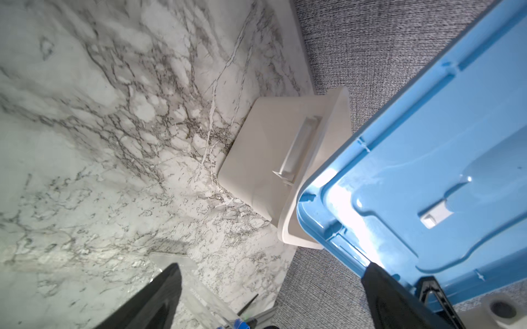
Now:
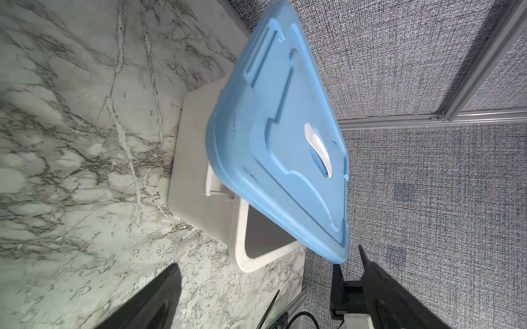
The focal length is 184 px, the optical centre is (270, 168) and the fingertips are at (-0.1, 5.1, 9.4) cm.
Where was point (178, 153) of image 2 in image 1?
[240, 138]
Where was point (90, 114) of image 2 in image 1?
[202, 88]
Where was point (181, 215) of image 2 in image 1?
[226, 186]
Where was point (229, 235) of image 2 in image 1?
[281, 211]
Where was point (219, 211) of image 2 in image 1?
[274, 190]
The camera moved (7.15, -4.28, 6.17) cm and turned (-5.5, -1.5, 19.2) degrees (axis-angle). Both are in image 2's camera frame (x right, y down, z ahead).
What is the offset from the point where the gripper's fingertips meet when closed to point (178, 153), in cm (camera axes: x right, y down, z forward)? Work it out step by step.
In image 1: (240, 138)
Lens distortion: small
Corrected for the turn = (240, 138) rotated by (5.5, 1.5, -19.2) degrees = (233, 131)
Parallax in x = 233 - 178 = 55 px
Pixels from centre = 233 - 270 = -37 px
Depth = (focal length × move right - pixels from centre × move ahead) / parallax = (184 × 7.15 - (-37) × 6.17) / 55 = (1315.6 - (-228.29)) / 55 = 1543.89 / 55 = 28.1 cm
Right of the camera ≈ -14.2 cm
Down from the camera ≈ -2.2 cm
Offset = (right, down, depth) - fingertips = (-14.2, -2.2, 28.1) - (-0.1, 5.1, 9.4) = (-14.1, -7.3, 18.7) cm
Is that point where the fingertips would close? no
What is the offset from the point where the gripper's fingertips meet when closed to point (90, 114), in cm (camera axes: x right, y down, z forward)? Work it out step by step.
In image 1: (202, 88)
Lens distortion: small
Corrected for the turn = (202, 88) rotated by (5.5, 1.5, -19.2) degrees = (179, 95)
Parallax in x = 179 - 90 = 89 px
Pixels from centre = 179 - 270 = -91 px
Depth = (focal length × move right - pixels from centre × move ahead) / parallax = (184 × 7.15 - (-91) × 6.17) / 89 = (1315.6 - (-561.47)) / 89 = 1877.07 / 89 = 21.1 cm
Right of the camera ≈ -20.8 cm
Down from the camera ≈ -5.8 cm
Offset = (right, down, depth) - fingertips = (-20.8, -5.8, 21.1) - (-0.1, 5.1, 9.4) = (-20.7, -10.9, 11.7) cm
Is that point where the fingertips would close? no
